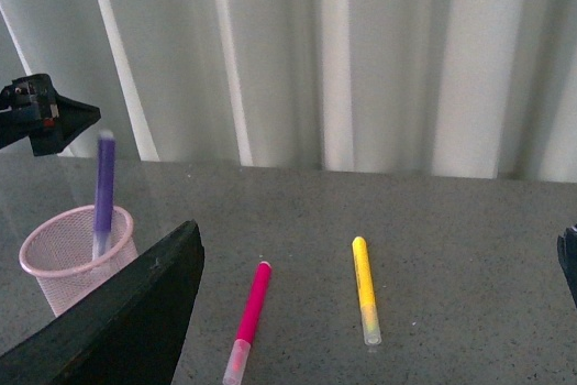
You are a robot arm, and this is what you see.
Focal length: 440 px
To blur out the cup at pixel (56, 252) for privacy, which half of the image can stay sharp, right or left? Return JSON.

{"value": "right"}

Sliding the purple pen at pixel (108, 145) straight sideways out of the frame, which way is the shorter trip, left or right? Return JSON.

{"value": "left"}

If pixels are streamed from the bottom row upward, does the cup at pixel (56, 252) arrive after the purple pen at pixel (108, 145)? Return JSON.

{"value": "no"}

